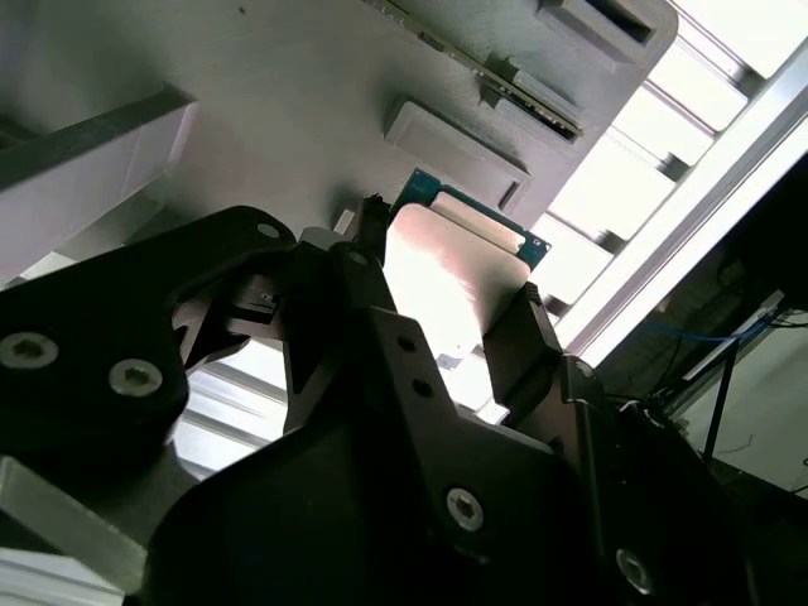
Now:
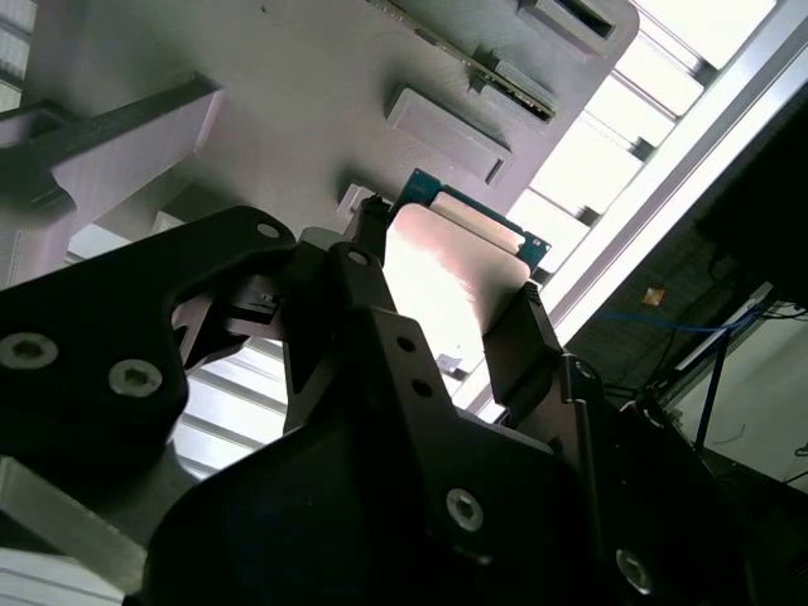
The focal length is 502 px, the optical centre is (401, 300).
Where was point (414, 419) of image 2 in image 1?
on the gripper
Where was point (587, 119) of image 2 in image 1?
[615, 135]
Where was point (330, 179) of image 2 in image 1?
[321, 202]
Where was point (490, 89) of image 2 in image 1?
[506, 102]
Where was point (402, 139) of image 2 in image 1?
[403, 158]
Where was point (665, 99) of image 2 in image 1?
[704, 112]
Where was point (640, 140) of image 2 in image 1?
[672, 158]
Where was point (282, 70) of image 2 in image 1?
[265, 80]
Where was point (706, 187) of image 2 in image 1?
[746, 211]
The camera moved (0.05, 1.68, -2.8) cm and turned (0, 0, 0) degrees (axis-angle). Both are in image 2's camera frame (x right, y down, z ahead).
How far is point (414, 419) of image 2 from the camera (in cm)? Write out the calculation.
Match in image 1: it moves with the camera, so can't triangulate
Depth ≈ 7.2 cm
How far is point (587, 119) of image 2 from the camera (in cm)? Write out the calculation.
Match in image 1: (615, 135)
Lens distortion: small
With the camera's turn undone = (615, 135) rotated by (0, 0, 0) degrees = (615, 135)
Disparity in x = 615 − 587 = 28 px
Pixels from centre = 615 − 401 = 214 px
Depth = (focal length × move right − pixels from centre × move ahead) / disparity = (502 × 0.05 − 214 × (-2.8)) / 28 = (25.1 − (-599.2)) / 28 = 624.3 / 28 = 22.3 cm
